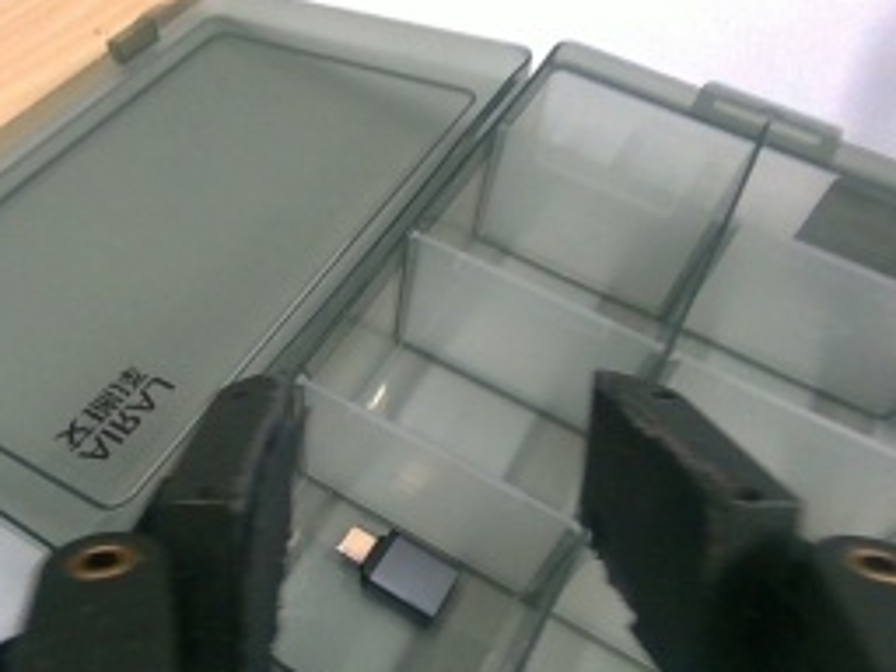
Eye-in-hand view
Operator: From which side should air be blown at the lid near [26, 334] to move it away from the photo's middle, left or right?
Robot: Right.
Operator: Assuming grippers parked at each side edge of the image and the closer one picks things up, will the right gripper pick up the lid?
Robot: No.
